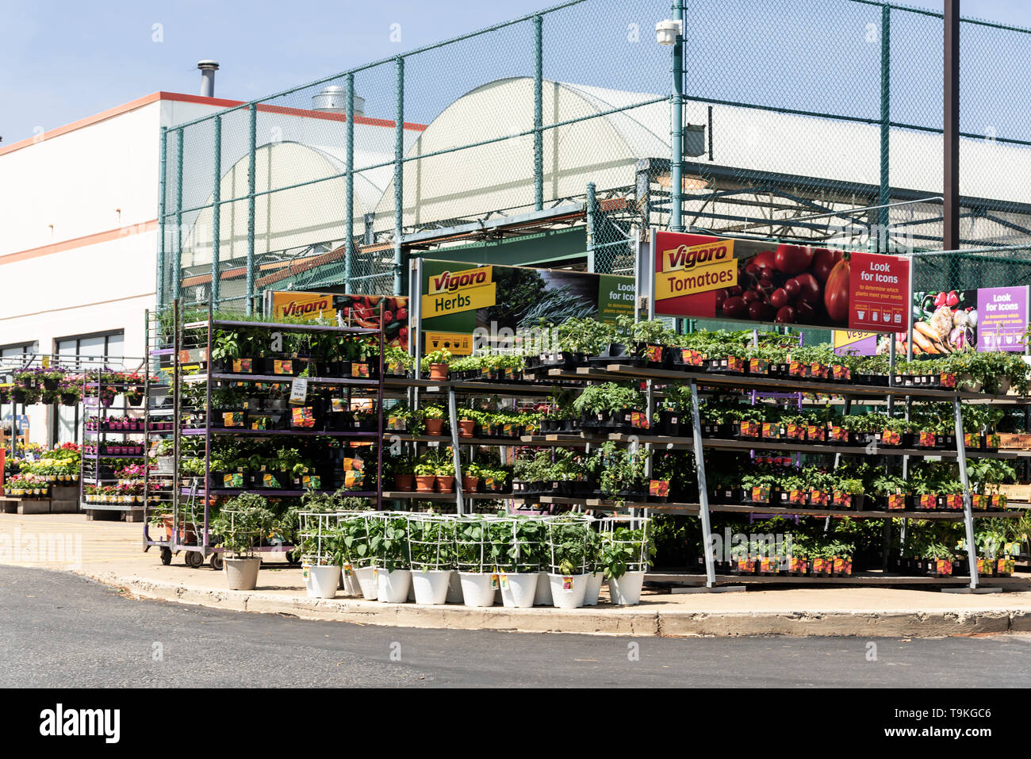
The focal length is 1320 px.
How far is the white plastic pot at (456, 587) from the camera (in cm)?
1203.9
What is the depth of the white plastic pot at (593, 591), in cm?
1184.4
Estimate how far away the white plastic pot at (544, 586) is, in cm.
1184.8
